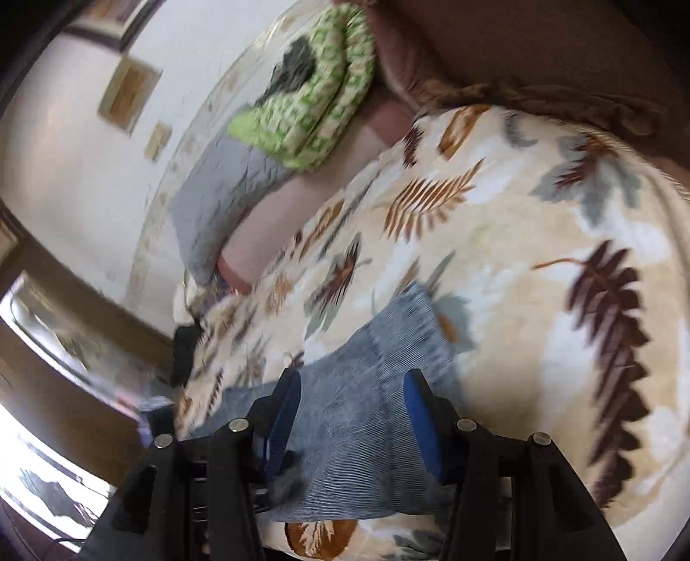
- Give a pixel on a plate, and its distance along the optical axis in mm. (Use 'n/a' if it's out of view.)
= n/a
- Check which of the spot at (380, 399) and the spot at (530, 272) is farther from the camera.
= spot at (380, 399)
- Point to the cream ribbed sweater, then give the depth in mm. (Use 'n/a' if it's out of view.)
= n/a
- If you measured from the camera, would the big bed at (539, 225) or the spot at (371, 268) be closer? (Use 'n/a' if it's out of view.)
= big bed at (539, 225)
